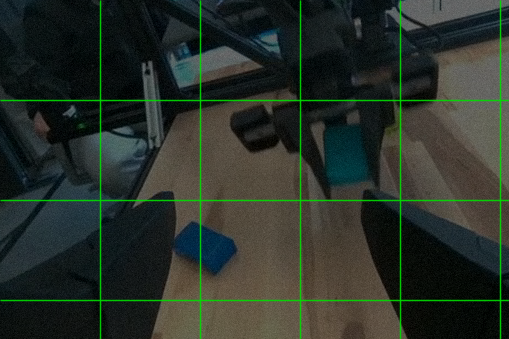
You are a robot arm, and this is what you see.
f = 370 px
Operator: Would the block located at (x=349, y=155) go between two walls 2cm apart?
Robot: no
